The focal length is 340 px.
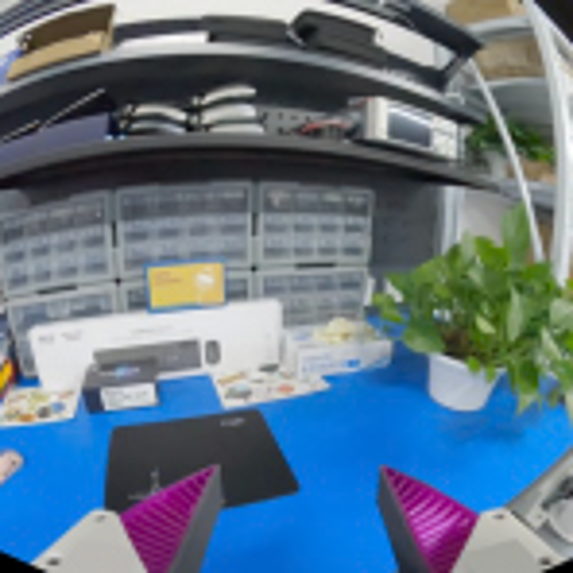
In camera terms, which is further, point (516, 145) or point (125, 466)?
point (516, 145)

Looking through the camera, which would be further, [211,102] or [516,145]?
[516,145]

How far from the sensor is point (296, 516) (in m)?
0.332

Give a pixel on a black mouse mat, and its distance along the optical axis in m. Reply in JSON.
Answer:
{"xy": [203, 454], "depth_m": 0.435}

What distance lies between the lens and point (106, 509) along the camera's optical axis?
311mm

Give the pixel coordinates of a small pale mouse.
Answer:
[1, 474]

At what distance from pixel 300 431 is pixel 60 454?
40.0 cm

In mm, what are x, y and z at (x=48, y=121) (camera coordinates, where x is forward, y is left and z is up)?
(453, 445, 336)

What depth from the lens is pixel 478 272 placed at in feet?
1.414

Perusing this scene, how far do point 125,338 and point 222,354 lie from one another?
7.93 inches

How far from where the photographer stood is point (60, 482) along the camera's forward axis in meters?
0.339

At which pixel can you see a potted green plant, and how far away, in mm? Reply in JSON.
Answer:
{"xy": [482, 307], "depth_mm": 471}

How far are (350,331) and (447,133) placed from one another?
0.474 meters

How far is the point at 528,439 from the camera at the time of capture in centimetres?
43.2

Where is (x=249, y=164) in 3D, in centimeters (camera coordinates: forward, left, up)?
(81.1, 9.2, 30.9)

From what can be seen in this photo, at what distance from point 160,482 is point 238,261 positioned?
463 millimetres

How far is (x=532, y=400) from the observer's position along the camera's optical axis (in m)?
0.333

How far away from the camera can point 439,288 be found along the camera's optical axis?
21.22 inches

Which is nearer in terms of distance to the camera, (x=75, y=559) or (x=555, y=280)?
(x=75, y=559)

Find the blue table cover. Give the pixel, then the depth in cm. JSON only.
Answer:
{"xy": [307, 451], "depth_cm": 45.2}

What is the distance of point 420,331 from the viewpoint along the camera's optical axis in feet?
1.733
